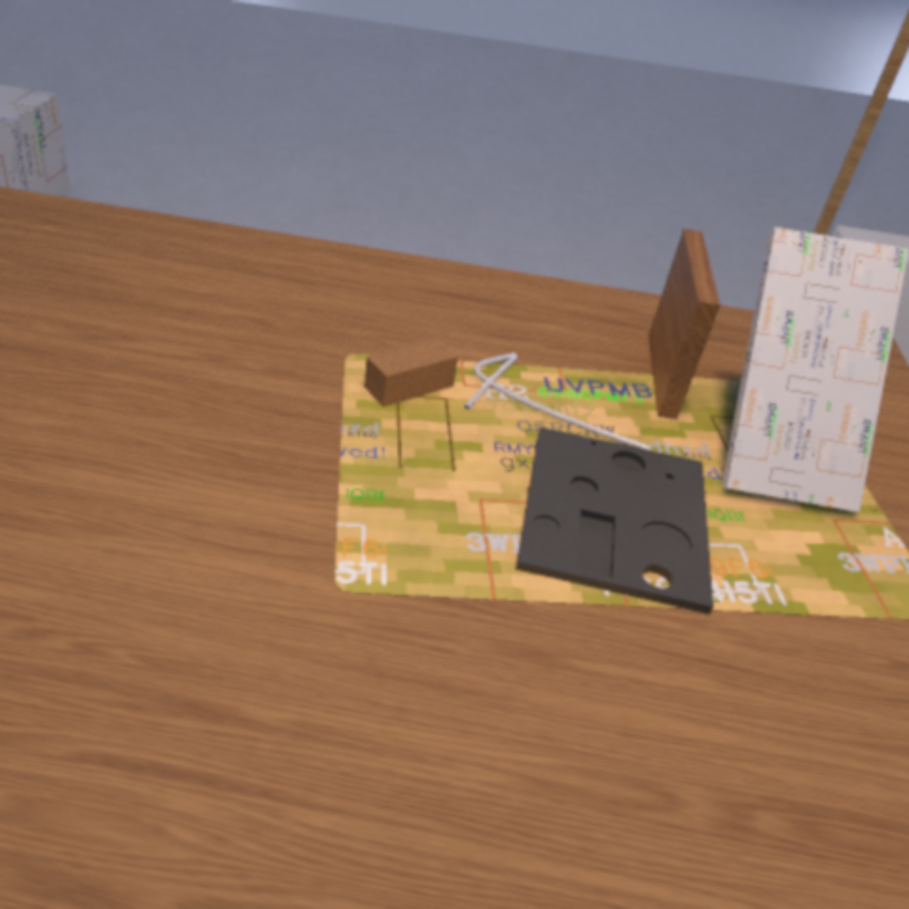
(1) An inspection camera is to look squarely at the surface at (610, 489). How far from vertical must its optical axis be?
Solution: Approximately 0 deg
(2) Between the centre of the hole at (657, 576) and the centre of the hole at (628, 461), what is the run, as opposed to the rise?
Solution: Approximately 14.9 cm
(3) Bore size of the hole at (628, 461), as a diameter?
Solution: Approximately 3.3 cm
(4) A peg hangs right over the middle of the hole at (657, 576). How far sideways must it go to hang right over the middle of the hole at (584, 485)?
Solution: Approximately 11.7 cm
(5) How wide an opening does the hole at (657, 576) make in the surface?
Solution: Approximately 2.6 cm
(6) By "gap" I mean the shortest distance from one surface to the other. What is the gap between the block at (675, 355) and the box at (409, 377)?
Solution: Approximately 21.7 cm
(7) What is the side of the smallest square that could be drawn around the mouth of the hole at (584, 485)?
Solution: Approximately 2.6 cm
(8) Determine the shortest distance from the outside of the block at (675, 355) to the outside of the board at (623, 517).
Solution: Approximately 7.5 cm
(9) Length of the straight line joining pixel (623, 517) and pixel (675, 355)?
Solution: Approximately 21.1 cm
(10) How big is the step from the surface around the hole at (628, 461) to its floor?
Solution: Approximately 0.8 cm
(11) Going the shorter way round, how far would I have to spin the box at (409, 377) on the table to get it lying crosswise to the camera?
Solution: Approximately 35 deg
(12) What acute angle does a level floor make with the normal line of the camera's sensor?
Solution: Approximately 39 deg
